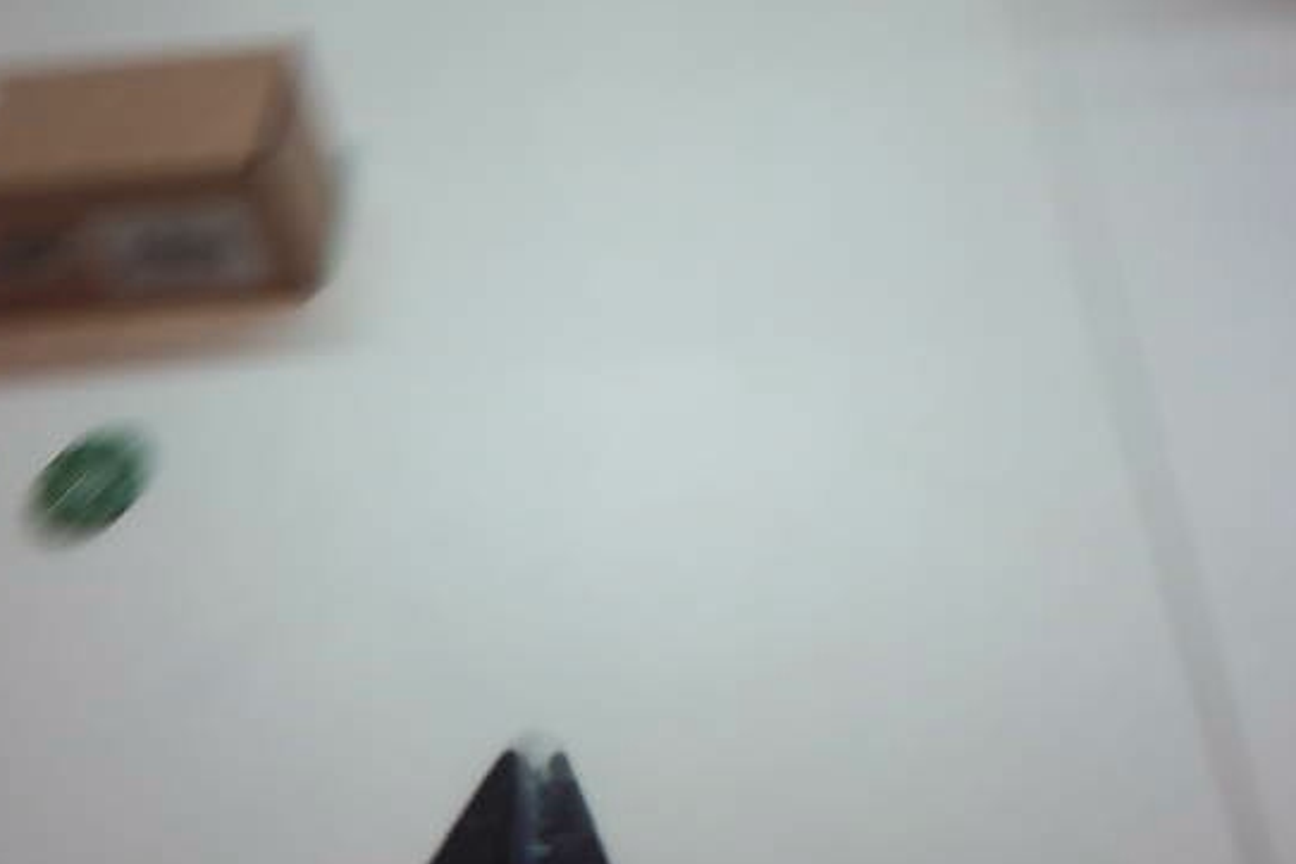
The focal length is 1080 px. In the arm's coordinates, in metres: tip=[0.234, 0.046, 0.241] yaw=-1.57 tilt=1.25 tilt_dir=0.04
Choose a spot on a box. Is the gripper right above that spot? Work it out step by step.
Box: pixel (84, 206)
Spot straight below the gripper: below the picture
Gap right in the picture: about -0.212 m
Gap up in the picture: about 0.249 m
Picture right, in the arm's axes = (cos(yaw), sin(yaw)) = (cos(-1.57), sin(-1.57)) = (0.001, -1.000)
Picture up, in the arm's axes = (-sin(yaw), cos(yaw)) = (1.000, 0.001)
Move = gap right * picture right + gap up * picture up = -0.212 * (0.001, -1.000) + 0.249 * (1.000, 0.001) = (0.249, 0.212) m
New position = tip + move = (0.234, 0.046) + (0.249, 0.212) = (0.483, 0.258) m
Distance to move = sqrt(0.249^2 + 0.212^2) = 0.327 m
Lined up (within 0.02 m)? 0.327 >= 0.02, so no
